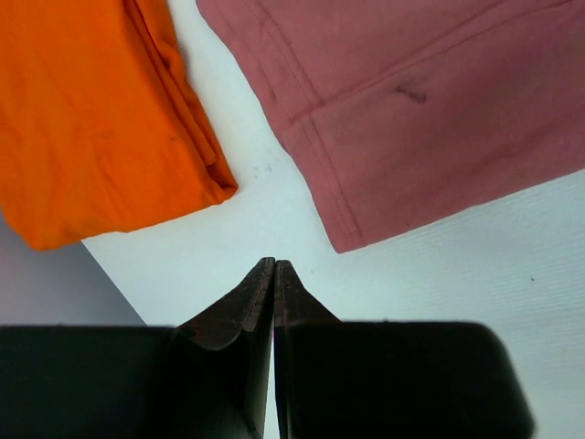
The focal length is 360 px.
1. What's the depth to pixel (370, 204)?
21.4 cm.
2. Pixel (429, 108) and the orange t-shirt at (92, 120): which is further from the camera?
The orange t-shirt at (92, 120).
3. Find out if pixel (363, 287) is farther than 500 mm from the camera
No.
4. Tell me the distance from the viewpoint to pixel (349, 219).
22.6 cm.
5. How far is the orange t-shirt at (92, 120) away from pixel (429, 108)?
22.8 cm.
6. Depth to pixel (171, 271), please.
32.6 cm.
